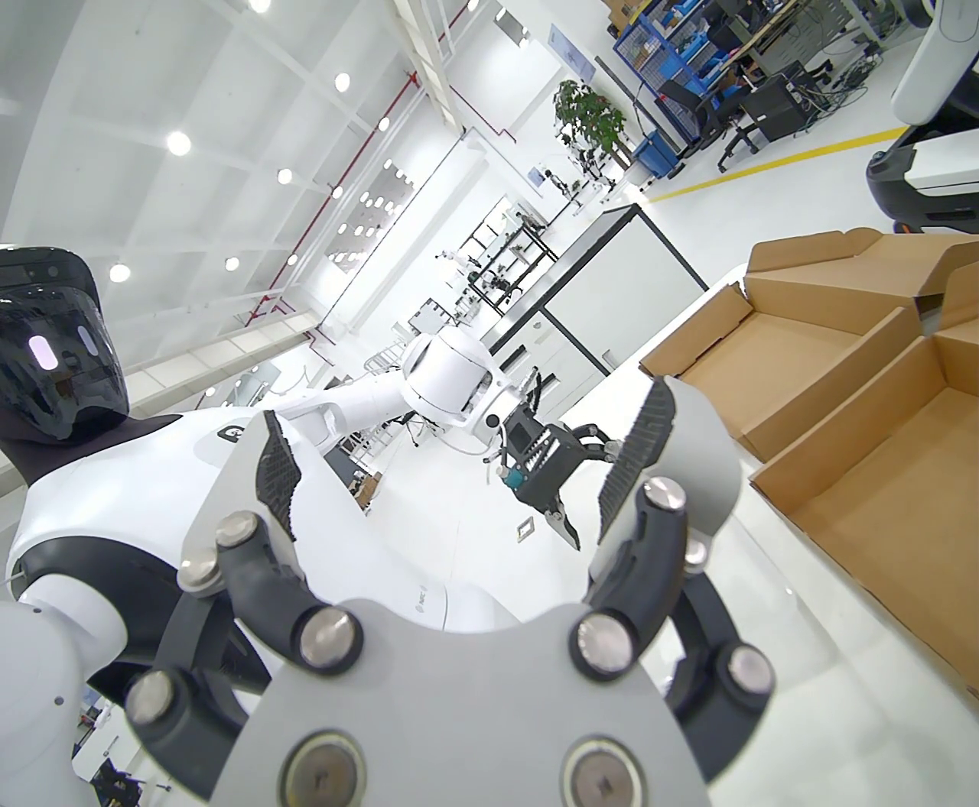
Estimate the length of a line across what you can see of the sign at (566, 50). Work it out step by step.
Real size ≈ 72.0 cm
Opposite edges: (549, 32), (592, 78)
Apparent size = √((592 - 549)² + (78 - 32)²) = 63 px
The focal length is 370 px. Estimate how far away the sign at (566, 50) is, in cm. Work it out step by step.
Depth = focal length × real size / apparent size = 370 × 72.0 / 63 = 422.9 cm
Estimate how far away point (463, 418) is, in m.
0.419
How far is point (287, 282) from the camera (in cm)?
596.2
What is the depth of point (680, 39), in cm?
351.7
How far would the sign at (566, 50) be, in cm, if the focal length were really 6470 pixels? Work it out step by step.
Depth = focal length × real size / apparent size = 6470 × 72.0 / 63 = 7394.3 cm
